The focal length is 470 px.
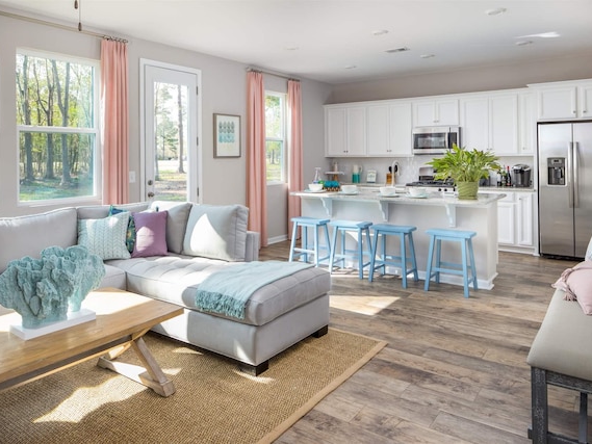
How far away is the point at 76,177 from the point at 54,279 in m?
2.97

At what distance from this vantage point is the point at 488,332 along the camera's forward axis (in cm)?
354

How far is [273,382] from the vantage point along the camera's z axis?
2.74m

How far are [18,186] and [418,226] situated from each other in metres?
4.05

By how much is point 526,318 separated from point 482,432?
193 cm

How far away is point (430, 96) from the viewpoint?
7.47 m

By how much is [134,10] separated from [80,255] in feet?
9.40

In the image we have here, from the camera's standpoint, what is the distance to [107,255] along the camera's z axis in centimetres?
383

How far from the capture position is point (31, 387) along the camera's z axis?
269 cm

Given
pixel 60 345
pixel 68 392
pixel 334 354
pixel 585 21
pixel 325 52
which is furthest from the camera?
pixel 325 52

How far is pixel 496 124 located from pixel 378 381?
5.27 metres

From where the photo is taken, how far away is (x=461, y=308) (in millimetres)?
4131

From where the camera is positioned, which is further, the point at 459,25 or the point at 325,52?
the point at 325,52

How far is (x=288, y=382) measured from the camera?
9.00ft

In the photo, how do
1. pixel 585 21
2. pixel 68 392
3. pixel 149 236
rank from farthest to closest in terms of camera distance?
pixel 585 21
pixel 149 236
pixel 68 392

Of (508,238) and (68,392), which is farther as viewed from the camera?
(508,238)

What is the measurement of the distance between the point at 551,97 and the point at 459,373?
15.7 ft

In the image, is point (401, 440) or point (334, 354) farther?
point (334, 354)

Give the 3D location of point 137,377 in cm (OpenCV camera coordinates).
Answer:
(-91, 90, 272)

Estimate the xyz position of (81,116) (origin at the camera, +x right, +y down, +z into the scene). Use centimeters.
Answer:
(-222, -109, 490)

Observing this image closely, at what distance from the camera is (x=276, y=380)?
277 centimetres

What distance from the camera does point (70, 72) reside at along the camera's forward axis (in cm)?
477

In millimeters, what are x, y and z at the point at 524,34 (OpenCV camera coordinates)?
(2562, -2096, 5292)
